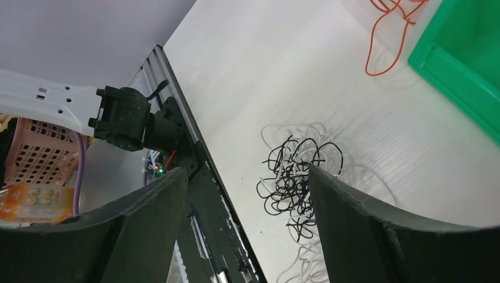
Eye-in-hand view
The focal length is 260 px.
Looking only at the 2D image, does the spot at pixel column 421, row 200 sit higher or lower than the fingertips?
lower

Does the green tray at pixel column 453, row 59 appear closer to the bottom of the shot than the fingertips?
no

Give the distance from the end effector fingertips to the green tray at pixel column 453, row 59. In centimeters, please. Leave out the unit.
19.3

